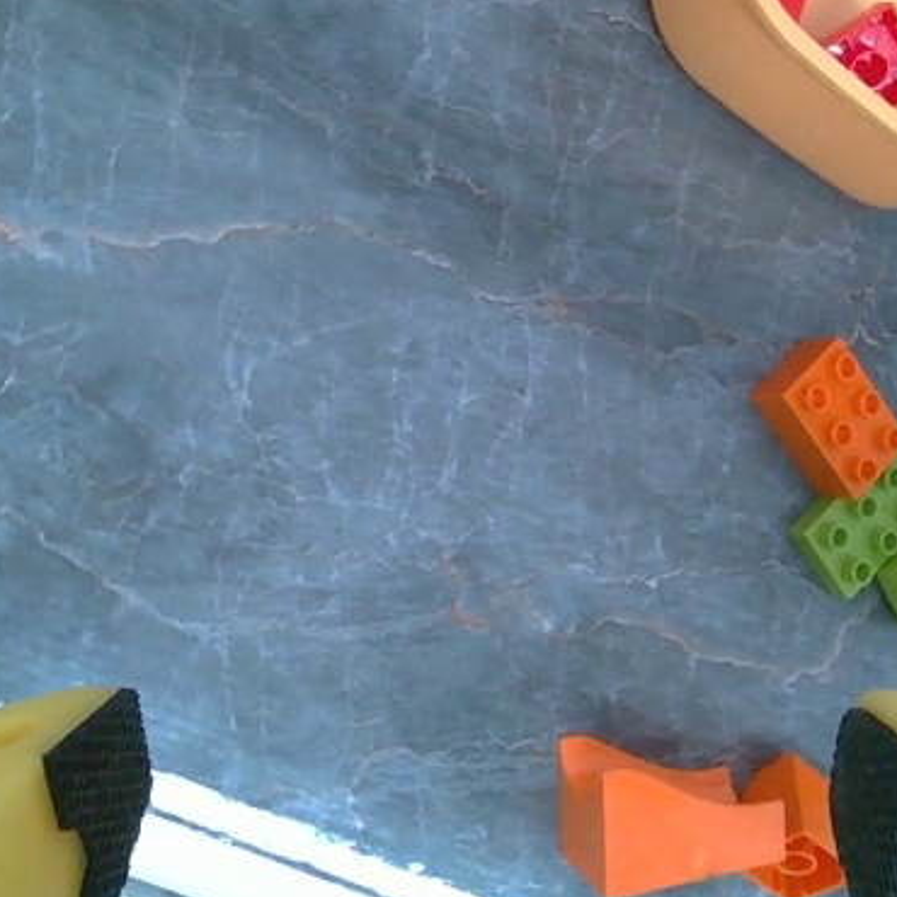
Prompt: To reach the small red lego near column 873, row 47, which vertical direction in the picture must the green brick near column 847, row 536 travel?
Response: up

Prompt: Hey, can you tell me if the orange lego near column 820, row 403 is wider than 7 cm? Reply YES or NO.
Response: NO

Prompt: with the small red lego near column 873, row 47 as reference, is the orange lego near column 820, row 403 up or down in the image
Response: down

